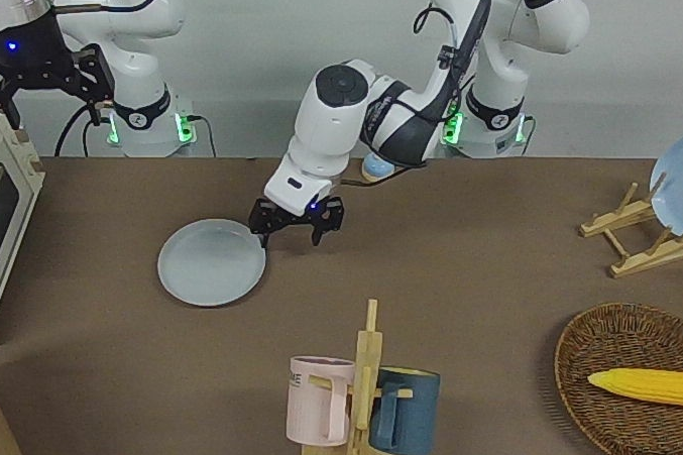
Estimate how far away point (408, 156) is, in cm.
86.9
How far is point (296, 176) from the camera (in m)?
0.880
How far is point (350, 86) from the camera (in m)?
0.794
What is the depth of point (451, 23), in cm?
82.9
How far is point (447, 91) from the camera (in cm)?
84.7
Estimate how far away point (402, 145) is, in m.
0.854
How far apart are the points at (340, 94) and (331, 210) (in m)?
0.261
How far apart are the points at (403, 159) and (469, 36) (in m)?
0.184
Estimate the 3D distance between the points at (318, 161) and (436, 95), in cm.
18.6
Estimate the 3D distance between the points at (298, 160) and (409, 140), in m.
0.156
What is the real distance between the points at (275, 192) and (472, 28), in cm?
34.5
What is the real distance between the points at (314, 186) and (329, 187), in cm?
2.9
